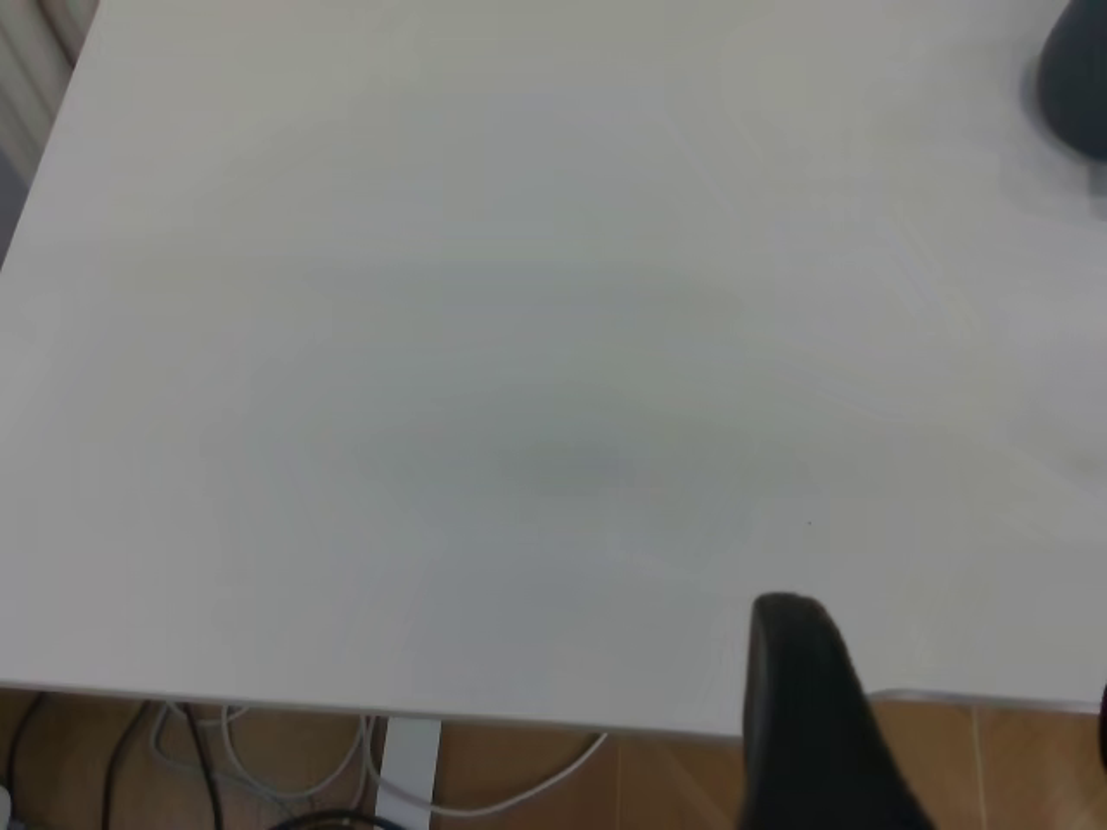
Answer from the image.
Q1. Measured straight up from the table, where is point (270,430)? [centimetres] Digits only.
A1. 0.0

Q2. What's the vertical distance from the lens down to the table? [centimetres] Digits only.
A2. 45.3

